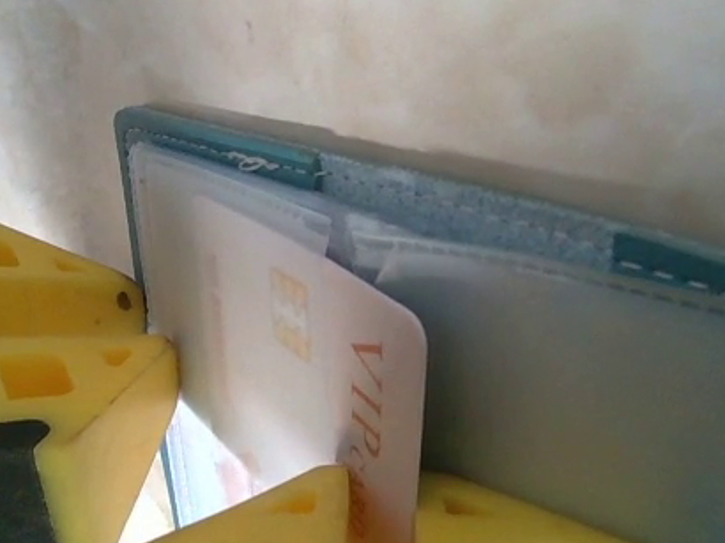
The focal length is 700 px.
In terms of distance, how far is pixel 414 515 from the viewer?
0.260 feet

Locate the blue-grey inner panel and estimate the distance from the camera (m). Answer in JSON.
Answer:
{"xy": [663, 393], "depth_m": 0.064}

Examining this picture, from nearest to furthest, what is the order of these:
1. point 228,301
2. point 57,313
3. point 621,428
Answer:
point 621,428
point 228,301
point 57,313

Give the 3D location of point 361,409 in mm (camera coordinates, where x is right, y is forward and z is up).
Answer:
(0, 87, -17)

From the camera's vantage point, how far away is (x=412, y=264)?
81 mm

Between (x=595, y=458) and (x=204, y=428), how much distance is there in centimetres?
7.9

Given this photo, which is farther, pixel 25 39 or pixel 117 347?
pixel 25 39

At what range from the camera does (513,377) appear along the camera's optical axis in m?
0.076

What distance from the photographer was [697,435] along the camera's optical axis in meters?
0.063

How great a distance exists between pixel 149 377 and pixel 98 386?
1.1cm

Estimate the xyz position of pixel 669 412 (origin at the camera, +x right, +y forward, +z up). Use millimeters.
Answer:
(28, 64, -13)

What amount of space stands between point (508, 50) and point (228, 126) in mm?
54

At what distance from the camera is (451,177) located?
80mm

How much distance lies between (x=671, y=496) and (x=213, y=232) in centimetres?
7.2

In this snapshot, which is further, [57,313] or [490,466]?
[57,313]

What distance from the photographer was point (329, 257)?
3.46 inches

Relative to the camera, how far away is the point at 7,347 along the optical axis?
107 millimetres

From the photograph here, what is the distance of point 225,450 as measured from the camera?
124 millimetres
